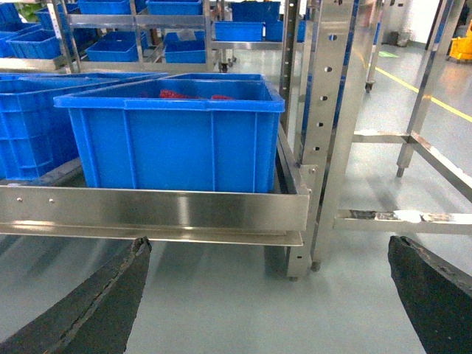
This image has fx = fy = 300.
The Euclidean distance from the gripper fingertips to the blue bin at pixel (141, 140) is 41.7cm.
